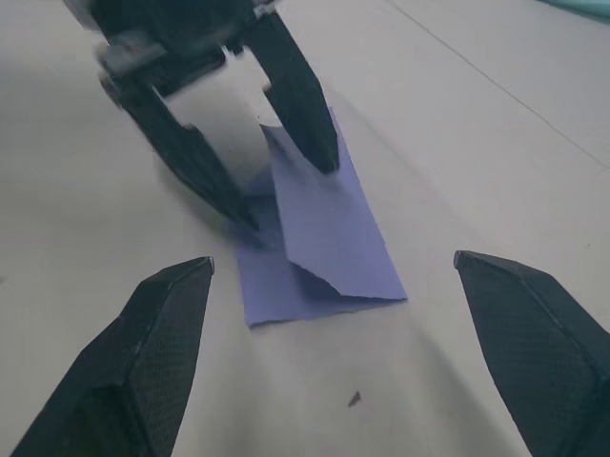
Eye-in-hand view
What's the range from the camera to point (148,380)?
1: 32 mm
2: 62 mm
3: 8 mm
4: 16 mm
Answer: 2
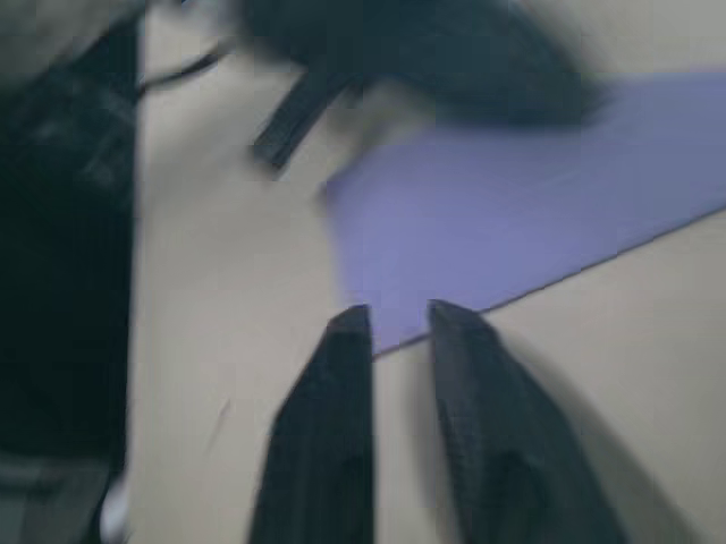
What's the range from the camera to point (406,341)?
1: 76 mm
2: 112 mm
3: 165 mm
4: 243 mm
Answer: 2
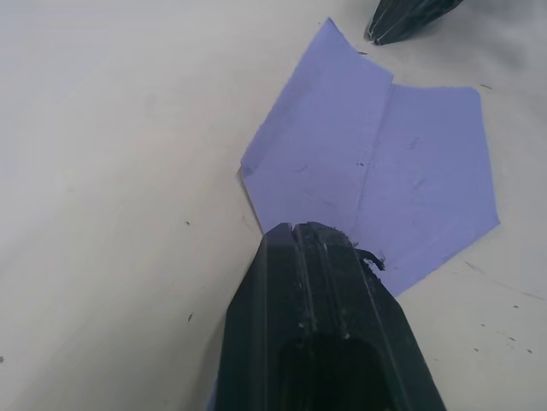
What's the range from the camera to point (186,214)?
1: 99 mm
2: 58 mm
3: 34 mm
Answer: 1
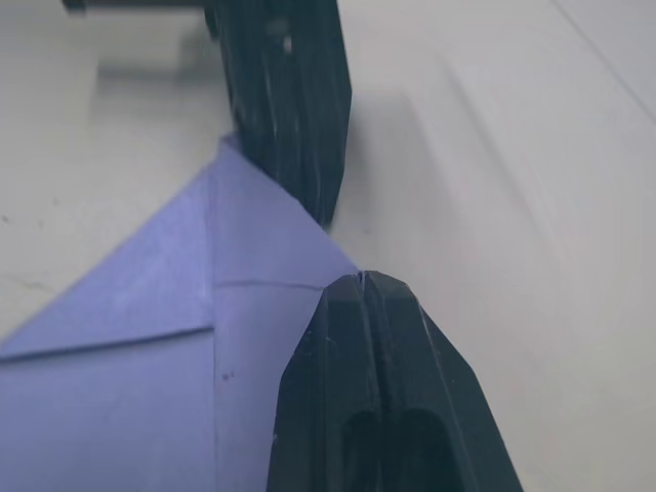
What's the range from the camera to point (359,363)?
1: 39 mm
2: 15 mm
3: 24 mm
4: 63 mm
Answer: 4
